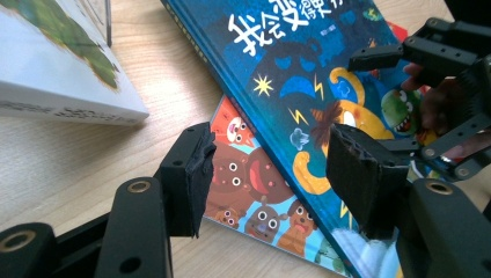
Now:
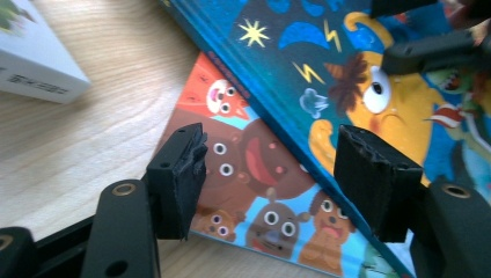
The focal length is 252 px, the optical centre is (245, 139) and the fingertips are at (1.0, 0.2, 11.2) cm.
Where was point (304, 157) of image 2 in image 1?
[288, 177]
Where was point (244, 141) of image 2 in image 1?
[249, 162]
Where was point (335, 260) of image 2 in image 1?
[301, 246]
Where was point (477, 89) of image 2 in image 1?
[422, 132]
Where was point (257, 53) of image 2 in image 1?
[264, 101]
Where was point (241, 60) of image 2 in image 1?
[252, 105]
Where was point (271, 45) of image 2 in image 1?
[274, 95]
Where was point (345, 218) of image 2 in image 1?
[311, 219]
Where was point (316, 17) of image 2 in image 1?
[309, 72]
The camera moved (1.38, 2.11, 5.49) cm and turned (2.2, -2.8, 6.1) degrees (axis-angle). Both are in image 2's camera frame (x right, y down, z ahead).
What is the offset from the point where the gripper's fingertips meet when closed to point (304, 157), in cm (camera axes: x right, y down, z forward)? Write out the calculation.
In image 1: (288, 177)
Lens distortion: small
Corrected for the turn = (288, 177) rotated by (-2.2, 2.8, -6.1) degrees = (305, 182)
Parallax in y = 182 - 157 = 25 px
Pixels from centre = 182 - 139 = 43 px
Depth = (focal length * move down - pixels from centre * move ahead) / parallax = (252 * 2.11 - 43 * 5.49) / 25 = (531.72 - 236.07) / 25 = 295.65 / 25 = 11.8 cm
Right of the camera = (x - centre x) * depth / focal length = (304 - 245) * 11.8 / 252 = 2.8 cm
Down from the camera = (y - centre y) * depth / focal length = (157 - 139) * 11.8 / 252 = 0.8 cm
From the fingertips = (right, down, depth) - fingertips = (2.8, 0.8, 11.8) - (1.0, 0.2, 11.2) = (1.8, 0.6, 0.6) cm
If I closed now, would that point be between the fingertips? yes
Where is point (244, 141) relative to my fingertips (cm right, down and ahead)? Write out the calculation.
In image 1: (249, 162)
Lens distortion: small
Corrected for the turn = (249, 162) rotated by (-2.2, 2.8, -6.1) degrees = (264, 171)
Parallax in y = 171 - 141 = 30 px
Pixels from centre = 171 - 139 = 32 px
Depth = (focal length * move down - pixels from centre * move ahead) / parallax = (252 * 2.11 - 32 * 5.49) / 30 = (531.72 - 175.68) / 30 = 356.04 / 30 = 11.9 cm
Right of the camera = (x - centre x) * depth / focal length = (244 - 245) * 11.9 / 252 = 0.0 cm
Down from the camera = (y - centre y) * depth / focal length = (141 - 139) * 11.9 / 252 = 0.1 cm
From the fingertips = (right, down, depth) - fingertips = (0.0, 0.1, 11.9) - (1.0, 0.2, 11.2) = (-1.0, -0.1, 0.7) cm
If I closed now, would that point be between the fingertips? maybe
